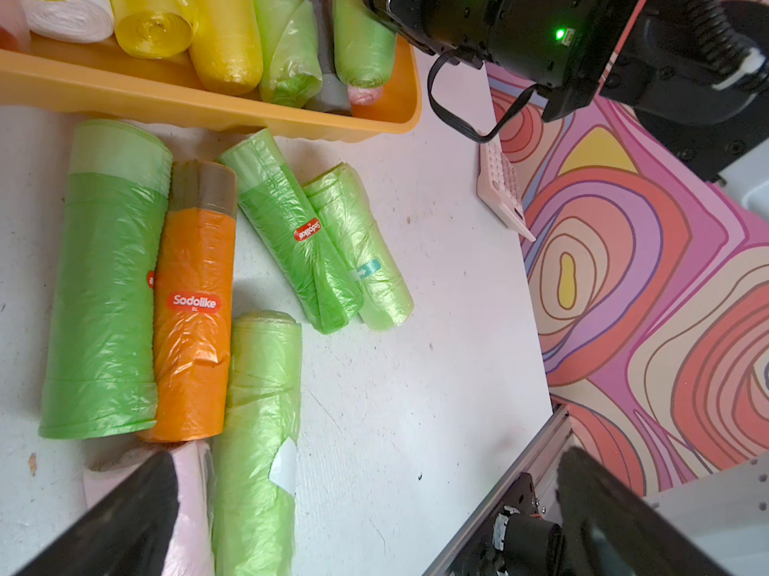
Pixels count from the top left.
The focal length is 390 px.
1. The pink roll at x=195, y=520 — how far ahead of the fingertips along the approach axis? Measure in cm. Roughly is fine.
It's 5 cm.
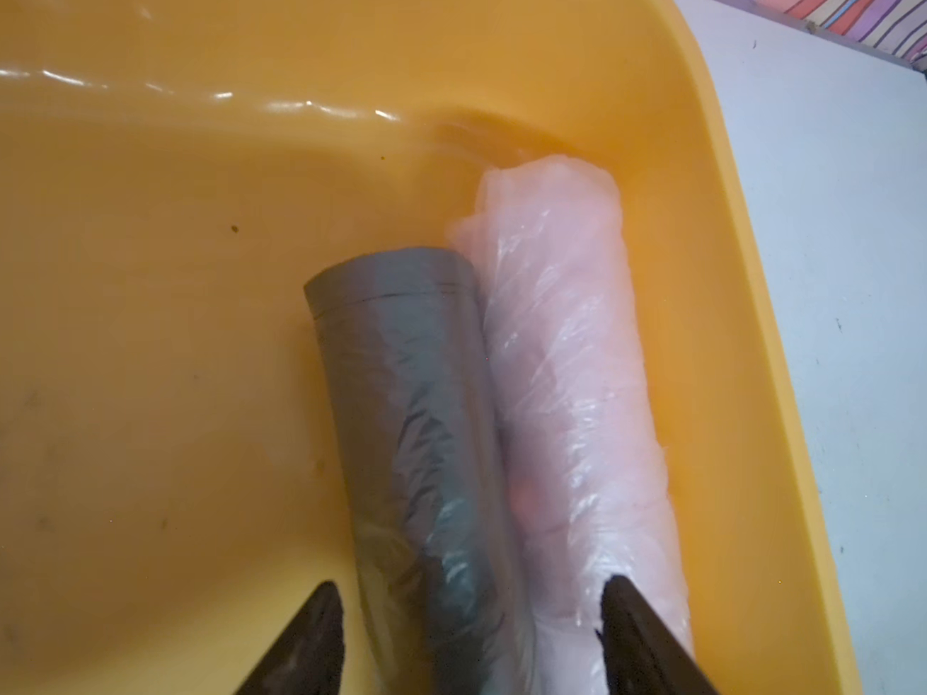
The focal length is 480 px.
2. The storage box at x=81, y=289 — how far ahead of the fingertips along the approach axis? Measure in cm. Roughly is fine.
It's 5 cm.
